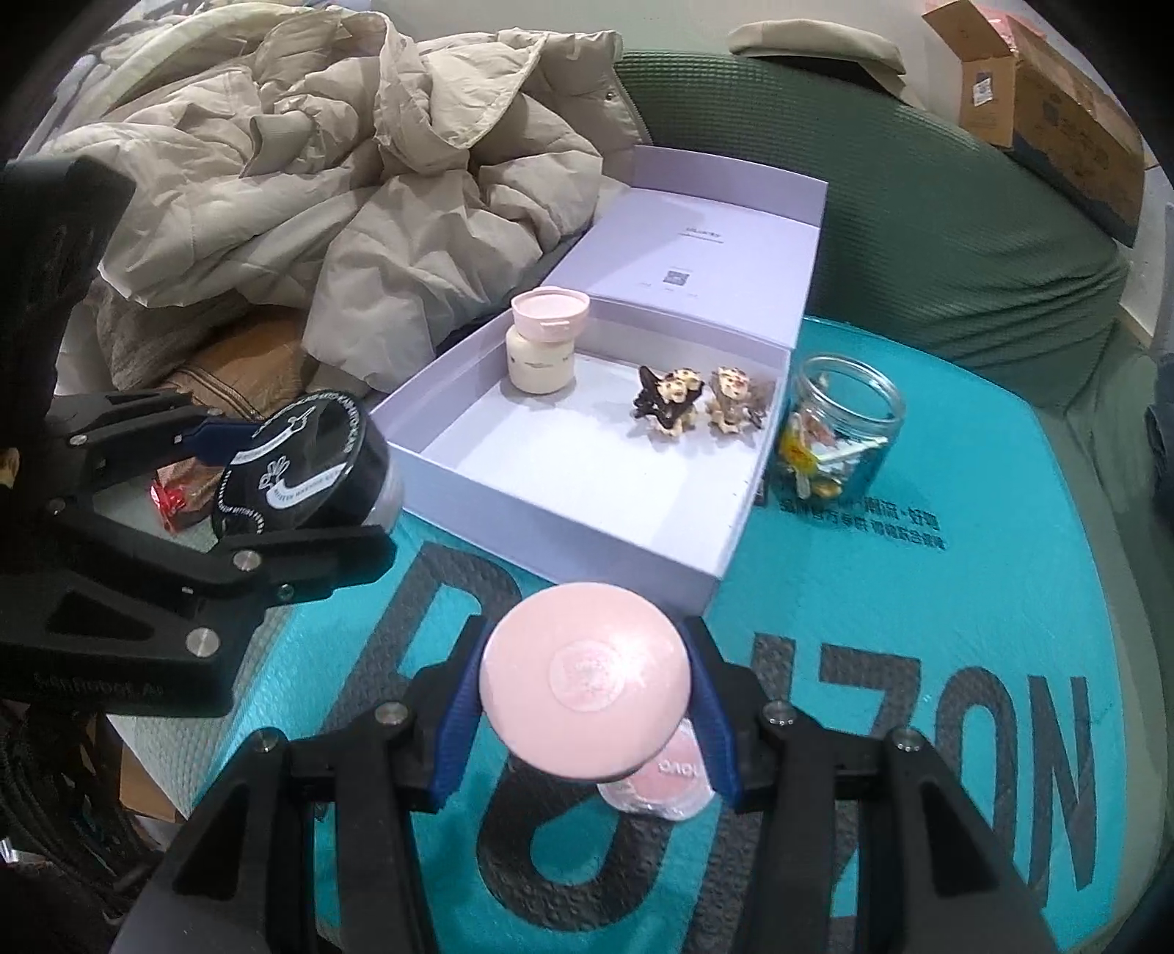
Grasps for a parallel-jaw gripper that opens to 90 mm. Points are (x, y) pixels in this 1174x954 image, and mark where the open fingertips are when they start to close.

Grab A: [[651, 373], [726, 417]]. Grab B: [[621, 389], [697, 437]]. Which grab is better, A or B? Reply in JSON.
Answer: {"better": "B", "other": "slips"}

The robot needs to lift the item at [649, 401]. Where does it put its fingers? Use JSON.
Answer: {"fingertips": [[614, 387], [708, 437]]}

